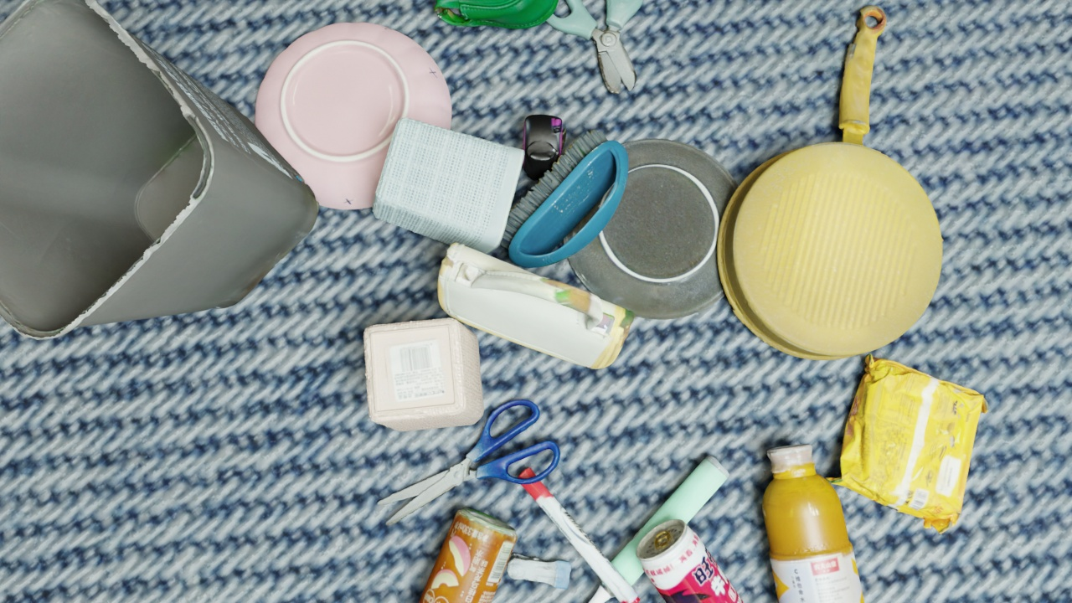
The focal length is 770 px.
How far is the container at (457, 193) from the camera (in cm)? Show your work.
Edge pixels: (382, 169), (511, 204)
Physical size ≈ 11.9 cm
Size in the image = sqrt((511 - 382)^2 + (204 - 169)^2) = 134 px
Distance from the camera = focal length * physical size / size in the image = 770 * 11.9 / 134 = 68.4 cm
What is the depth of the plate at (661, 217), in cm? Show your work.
Edge pixels: (651, 139), (651, 318)
Physical size ≈ 16.9 cm
Size in the image = 318 - 139 = 179 px
Distance from the camera = focal length * physical size / size in the image = 770 * 16.9 / 179 = 72.7 cm
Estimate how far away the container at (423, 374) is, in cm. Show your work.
Edge pixels: (365, 376), (480, 376)
Physical size ≈ 9.9 cm
Size in the image = 480 - 365 = 115 px
Distance from the camera = focal length * physical size / size in the image = 770 * 9.9 / 115 = 66.3 cm
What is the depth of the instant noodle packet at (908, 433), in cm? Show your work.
Edge pixels: (932, 376), (891, 507)
Physical size ≈ 12.0 cm
Size in the image = sqrt((932 - 891)^2 + (507 - 376)^2) = 137 px
Distance from the camera = focal length * physical size / size in the image = 770 * 12.0 / 137 = 67.4 cm
